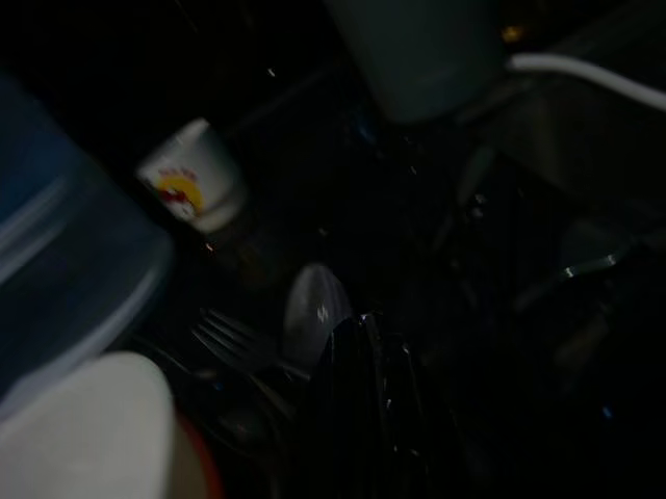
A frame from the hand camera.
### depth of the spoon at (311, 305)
Estimated at 216 mm.

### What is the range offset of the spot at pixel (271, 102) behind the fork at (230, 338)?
198 mm, approximately.

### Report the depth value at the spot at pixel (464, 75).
Maybe 321 mm.

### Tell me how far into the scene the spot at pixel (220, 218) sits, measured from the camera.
It's 406 mm away.

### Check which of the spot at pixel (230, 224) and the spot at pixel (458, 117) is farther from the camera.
The spot at pixel (230, 224) is farther.

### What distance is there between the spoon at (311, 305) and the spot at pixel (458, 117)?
Straight line: 222 mm.

